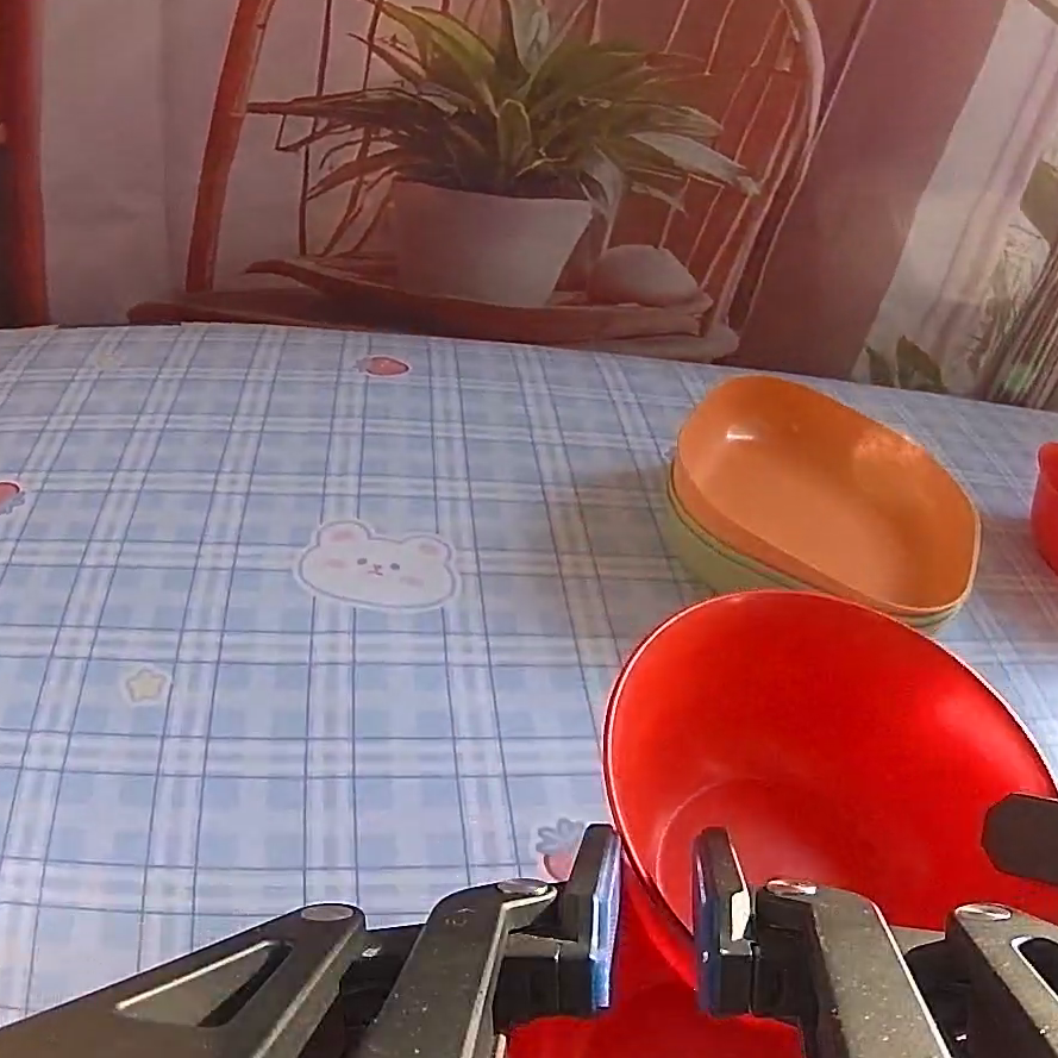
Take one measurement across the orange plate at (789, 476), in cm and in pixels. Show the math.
True size ~ 14.8 cm
Edge pixels: (681, 432), (977, 559)
Size in pixels = sqrt((977 - 681)**2 + (559 - 432)**2) = 322 px
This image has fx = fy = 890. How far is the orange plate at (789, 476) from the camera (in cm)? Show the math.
Depth = focal length * true size / size in pixels = 890 * 14.8 / 322 = 40.9 cm
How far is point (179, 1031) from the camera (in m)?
0.063
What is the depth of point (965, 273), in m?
0.672
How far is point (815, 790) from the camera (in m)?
0.215
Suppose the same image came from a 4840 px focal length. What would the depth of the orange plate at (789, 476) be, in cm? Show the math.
Depth = focal length * true size / size in pixels = 4840 * 14.8 / 322 = 222.5 cm
